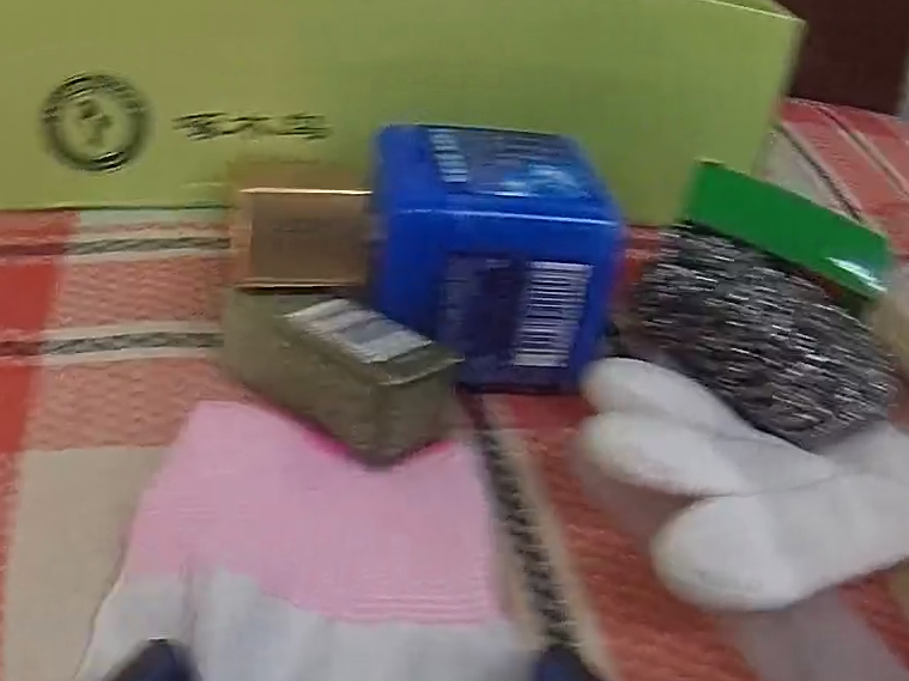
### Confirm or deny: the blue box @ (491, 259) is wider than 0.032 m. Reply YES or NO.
YES.

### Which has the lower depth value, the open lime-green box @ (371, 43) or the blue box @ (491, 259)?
The blue box is in front.

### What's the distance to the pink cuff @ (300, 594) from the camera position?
Looks like 0.173 m.

